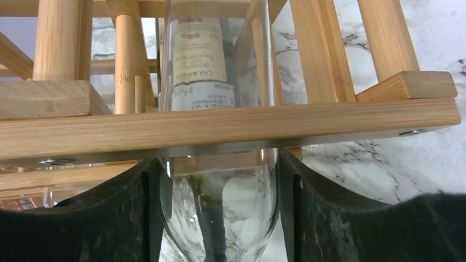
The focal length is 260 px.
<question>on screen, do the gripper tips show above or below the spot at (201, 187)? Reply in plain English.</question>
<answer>The gripper tips appear above the spot at (201, 187) in the frame.</answer>
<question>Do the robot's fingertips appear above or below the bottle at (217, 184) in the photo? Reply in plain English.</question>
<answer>The robot's fingertips appear above the bottle at (217, 184) in the photo.</answer>
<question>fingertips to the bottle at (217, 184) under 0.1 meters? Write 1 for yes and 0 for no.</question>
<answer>1</answer>
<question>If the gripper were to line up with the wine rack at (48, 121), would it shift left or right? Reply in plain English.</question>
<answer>To grasp the wine rack at (48, 121), the jaws have to slide left.</answer>
